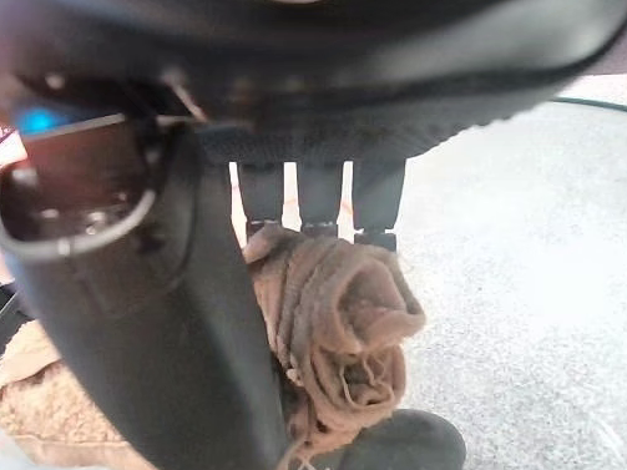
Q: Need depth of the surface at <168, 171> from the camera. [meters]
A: 0.063 meters
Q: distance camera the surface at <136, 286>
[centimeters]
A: 6.4 centimeters
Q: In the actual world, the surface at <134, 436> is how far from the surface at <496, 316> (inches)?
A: 21.4 inches
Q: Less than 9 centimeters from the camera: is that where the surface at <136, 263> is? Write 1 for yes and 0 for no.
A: 1
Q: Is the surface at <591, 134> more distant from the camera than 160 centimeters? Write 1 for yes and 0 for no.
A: 0
